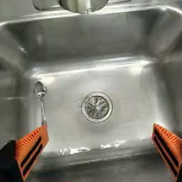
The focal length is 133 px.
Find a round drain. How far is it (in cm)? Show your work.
Position in the image: (97, 107)
Endpoints: (81, 107), (112, 107)
Size in pixels = 112 - 81 = 31 px
Actual size ≈ 11.2 cm
Depth = focal length · actual size / size in pixels = 133 · 11.2 / 31 = 48.1 cm
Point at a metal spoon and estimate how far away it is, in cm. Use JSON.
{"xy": [39, 92], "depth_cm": 48.4}
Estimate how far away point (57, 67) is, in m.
0.50
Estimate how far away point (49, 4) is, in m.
0.33
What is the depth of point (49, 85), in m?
0.49
